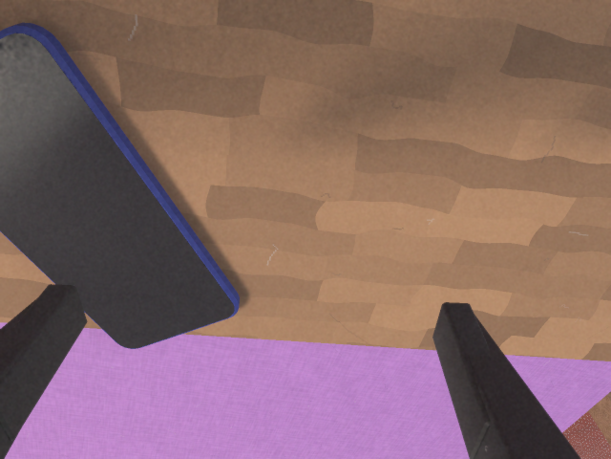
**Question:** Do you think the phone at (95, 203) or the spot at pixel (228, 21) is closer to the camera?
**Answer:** spot at pixel (228, 21)

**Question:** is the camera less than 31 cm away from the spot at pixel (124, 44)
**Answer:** yes

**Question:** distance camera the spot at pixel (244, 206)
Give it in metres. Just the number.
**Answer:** 0.191

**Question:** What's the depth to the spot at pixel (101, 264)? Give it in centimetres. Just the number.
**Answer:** 19.6

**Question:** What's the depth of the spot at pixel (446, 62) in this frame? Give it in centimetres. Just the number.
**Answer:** 15.9

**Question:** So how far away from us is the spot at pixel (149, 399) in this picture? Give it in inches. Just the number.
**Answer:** 10.7

